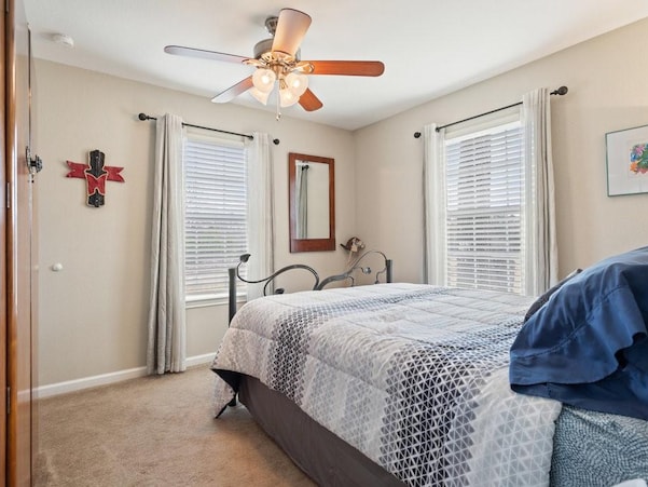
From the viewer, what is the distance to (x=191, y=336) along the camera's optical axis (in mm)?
3518

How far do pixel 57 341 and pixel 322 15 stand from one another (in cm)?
312

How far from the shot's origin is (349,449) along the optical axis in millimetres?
1454

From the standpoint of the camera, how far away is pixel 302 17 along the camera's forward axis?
6.10 feet

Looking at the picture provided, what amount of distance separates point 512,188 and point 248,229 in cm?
256

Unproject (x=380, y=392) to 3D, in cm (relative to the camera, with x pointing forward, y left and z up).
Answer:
(130, -20, -54)

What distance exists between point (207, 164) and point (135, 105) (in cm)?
79

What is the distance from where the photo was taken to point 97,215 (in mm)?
3064

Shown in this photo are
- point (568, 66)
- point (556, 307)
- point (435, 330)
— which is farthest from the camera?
point (568, 66)

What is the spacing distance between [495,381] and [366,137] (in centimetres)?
394

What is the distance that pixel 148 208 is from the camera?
3302 mm

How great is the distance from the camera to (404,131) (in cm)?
405

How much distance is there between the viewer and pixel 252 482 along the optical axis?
5.73 ft

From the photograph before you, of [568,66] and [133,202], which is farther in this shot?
[133,202]

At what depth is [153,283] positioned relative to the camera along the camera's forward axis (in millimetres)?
3172

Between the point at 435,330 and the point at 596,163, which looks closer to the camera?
the point at 435,330

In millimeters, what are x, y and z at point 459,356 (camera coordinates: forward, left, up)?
(1204, -454, -378)

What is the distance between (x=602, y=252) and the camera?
259cm

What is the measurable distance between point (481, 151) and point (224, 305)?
2913 mm

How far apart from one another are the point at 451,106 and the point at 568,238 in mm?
1662

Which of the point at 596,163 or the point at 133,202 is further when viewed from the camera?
the point at 133,202

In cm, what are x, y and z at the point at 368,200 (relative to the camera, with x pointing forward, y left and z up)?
(455, -56, 54)

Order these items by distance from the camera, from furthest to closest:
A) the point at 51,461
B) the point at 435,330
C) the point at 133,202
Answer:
the point at 133,202
the point at 51,461
the point at 435,330
